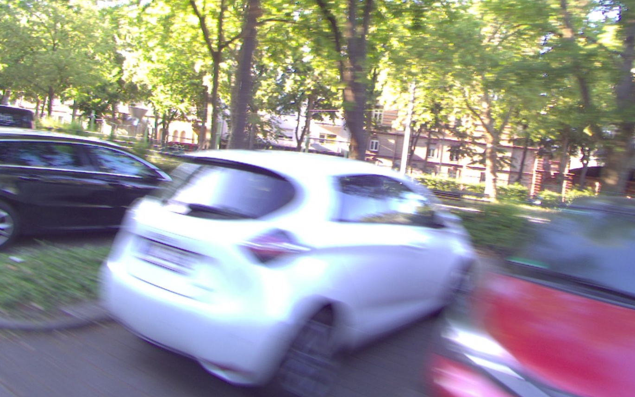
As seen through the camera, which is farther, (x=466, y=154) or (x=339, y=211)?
(x=466, y=154)

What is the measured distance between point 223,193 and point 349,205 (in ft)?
2.86

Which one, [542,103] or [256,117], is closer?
[256,117]

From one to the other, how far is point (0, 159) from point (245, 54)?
10.6 ft

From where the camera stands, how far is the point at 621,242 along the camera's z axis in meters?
2.51

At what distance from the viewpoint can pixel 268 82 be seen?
44455 mm

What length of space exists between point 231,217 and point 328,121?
185 ft

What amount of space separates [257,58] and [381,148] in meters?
52.0

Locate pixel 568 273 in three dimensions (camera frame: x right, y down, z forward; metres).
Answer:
(1.65, 0.47, 2.86)

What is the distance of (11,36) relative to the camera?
29.1m

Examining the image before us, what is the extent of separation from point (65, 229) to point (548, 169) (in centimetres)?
5416

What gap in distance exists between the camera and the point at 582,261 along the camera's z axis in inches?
132

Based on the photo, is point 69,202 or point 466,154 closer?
point 69,202

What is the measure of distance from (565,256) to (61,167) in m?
6.18

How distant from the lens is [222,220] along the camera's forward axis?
2.81 m

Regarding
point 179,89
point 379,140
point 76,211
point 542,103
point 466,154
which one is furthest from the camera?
point 379,140

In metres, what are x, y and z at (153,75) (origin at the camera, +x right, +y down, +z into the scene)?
(-13.20, -9.63, 38.54)

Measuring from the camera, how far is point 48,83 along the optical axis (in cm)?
2775

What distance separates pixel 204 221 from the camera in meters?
2.97

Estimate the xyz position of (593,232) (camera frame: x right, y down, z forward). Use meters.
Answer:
(1.96, 0.23, 3.08)

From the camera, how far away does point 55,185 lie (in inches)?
248

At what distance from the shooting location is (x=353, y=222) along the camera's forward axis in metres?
3.28

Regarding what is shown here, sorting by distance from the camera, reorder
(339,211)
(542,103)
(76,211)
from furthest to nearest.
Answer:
(542,103), (76,211), (339,211)
